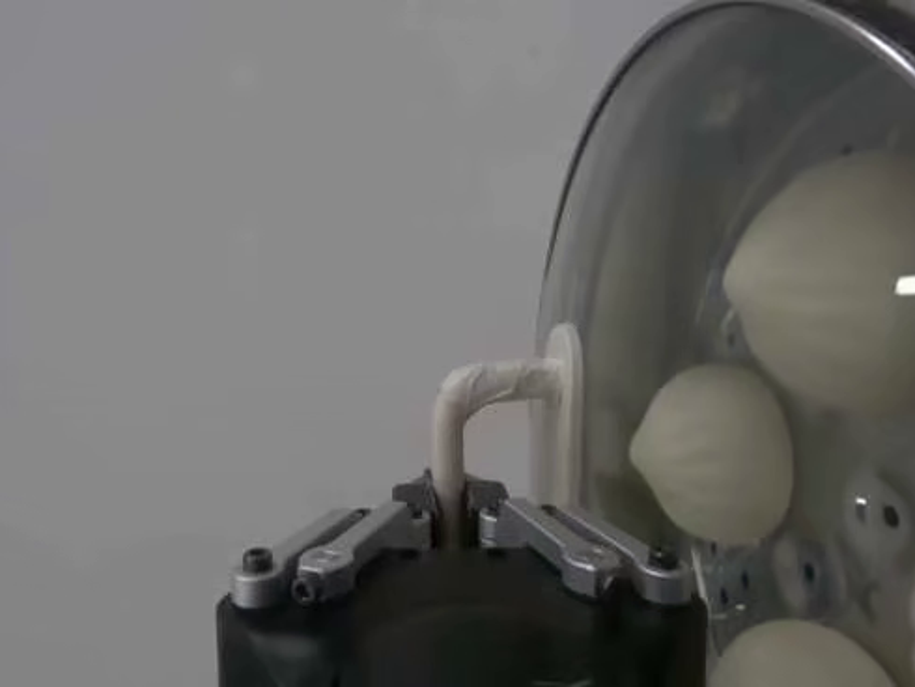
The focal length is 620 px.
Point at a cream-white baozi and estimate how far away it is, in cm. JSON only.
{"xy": [712, 447], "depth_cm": 24.8}
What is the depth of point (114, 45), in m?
0.489
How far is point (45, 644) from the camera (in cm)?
49.2
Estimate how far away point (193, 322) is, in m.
0.501
